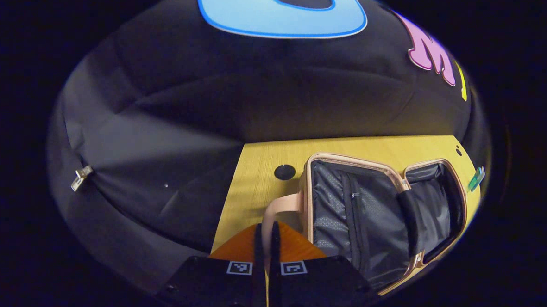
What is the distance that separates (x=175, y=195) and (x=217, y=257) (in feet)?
1.152

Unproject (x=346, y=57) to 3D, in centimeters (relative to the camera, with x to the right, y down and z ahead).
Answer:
(13.7, -20.7, 19.9)

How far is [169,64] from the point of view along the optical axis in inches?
7.33

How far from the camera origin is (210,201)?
0.372 m

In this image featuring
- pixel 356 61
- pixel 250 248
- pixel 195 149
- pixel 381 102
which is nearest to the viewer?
pixel 250 248

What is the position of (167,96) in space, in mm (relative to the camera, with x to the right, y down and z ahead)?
(-236, -148, 250)

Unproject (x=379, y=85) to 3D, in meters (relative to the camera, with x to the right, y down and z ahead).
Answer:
(0.239, -0.176, 0.240)

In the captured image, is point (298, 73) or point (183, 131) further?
point (183, 131)

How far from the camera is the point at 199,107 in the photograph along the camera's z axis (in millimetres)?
300

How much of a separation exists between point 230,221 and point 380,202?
0.302 meters

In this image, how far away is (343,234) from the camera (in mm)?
168

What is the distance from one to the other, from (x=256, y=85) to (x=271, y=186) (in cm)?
24.6

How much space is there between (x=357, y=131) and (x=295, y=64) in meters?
0.272

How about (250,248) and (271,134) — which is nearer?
(250,248)

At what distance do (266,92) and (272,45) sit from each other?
11.7 centimetres

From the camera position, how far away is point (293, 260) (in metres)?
0.077

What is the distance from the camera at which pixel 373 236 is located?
0.160m

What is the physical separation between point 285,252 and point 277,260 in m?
0.012

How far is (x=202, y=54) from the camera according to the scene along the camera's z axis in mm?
189

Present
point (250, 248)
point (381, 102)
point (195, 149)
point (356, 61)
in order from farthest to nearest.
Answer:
point (195, 149), point (381, 102), point (356, 61), point (250, 248)

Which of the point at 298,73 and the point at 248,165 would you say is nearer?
the point at 298,73

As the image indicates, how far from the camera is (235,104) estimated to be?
0.306 meters

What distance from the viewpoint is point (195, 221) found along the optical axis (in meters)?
0.347
